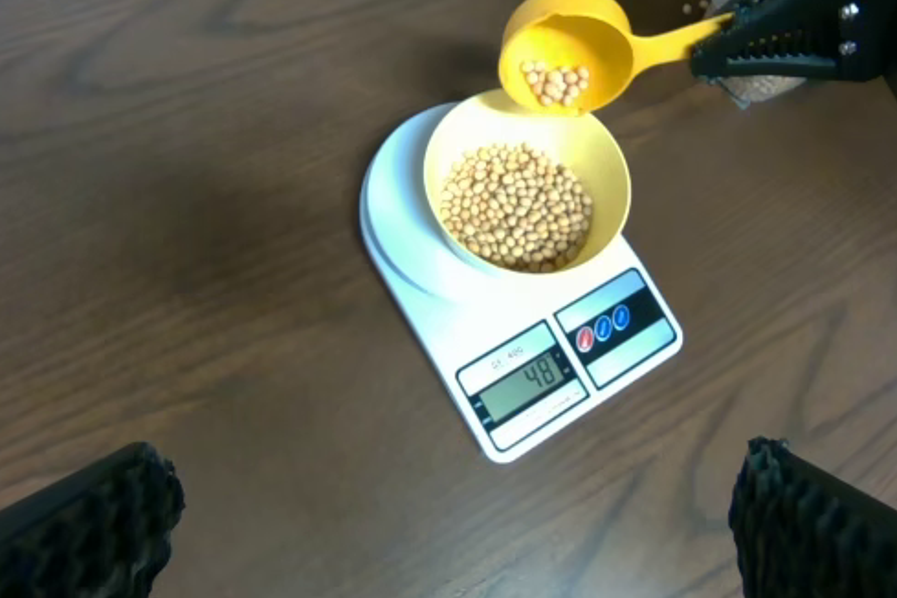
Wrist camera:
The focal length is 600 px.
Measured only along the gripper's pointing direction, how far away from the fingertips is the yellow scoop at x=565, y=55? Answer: Something like 23.9cm.
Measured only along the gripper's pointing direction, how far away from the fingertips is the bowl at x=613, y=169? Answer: Something like 27.5cm.
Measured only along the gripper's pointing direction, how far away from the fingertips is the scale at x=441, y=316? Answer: Something like 24.7cm.
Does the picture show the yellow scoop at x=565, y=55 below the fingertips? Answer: No.
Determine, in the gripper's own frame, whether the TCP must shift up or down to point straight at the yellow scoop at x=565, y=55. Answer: It's up.
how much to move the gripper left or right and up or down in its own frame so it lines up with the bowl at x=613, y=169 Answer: Move 9.0cm right and 2.9cm down.
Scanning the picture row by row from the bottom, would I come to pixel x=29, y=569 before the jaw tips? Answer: Yes.
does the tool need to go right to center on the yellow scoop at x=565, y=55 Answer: yes
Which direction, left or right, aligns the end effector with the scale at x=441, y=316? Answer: Pretty sure it's left.
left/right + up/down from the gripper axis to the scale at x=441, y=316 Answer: Move the gripper 1.3cm left and 11.4cm down.
